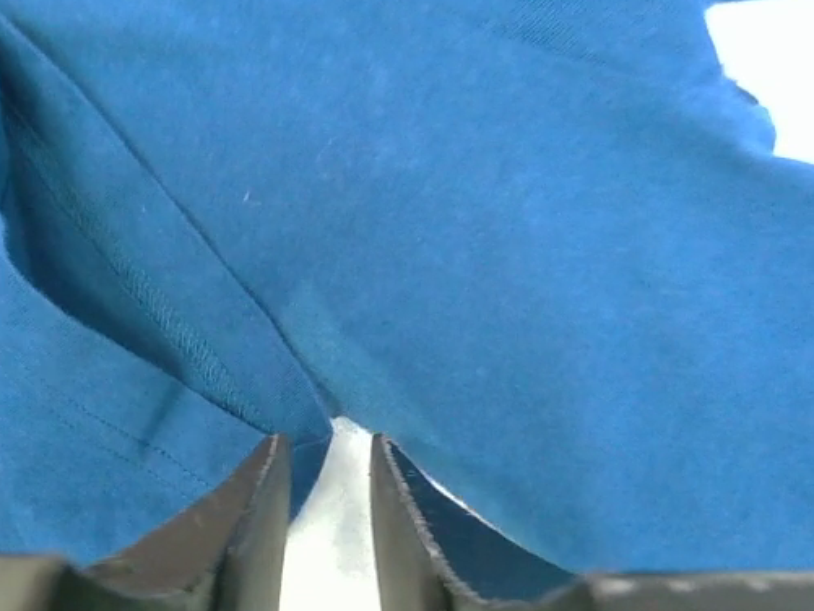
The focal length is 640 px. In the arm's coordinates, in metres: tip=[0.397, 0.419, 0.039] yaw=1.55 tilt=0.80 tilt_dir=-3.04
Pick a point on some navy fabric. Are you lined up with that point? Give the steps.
Navy fabric: at (122, 218)
Where the gripper would land if lowered vertically: (336, 438)
Offset right in the image ~ -0.055 m
Offset up in the image ~ 0.057 m
Image right, in the arm's axes = (cos(yaw), sin(yaw)) = (cos(1.55), sin(1.55)) = (0.021, 1.000)
Image up, in the arm's axes = (-sin(yaw), cos(yaw)) = (-1.000, 0.021)
Move = offset right * image right + offset up * image up = -0.055 * (0.021, 1.000) + 0.057 * (-1.000, 0.021) = (-0.058, -0.054) m
New position = tip + move = (0.397, 0.419) + (-0.058, -0.054) = (0.339, 0.365) m
Distance to move = sqrt((-0.058)**2 + (-0.054)**2) = 0.079 m
Lined up (within 0.02 m)? 0.079 >= 0.02, so no
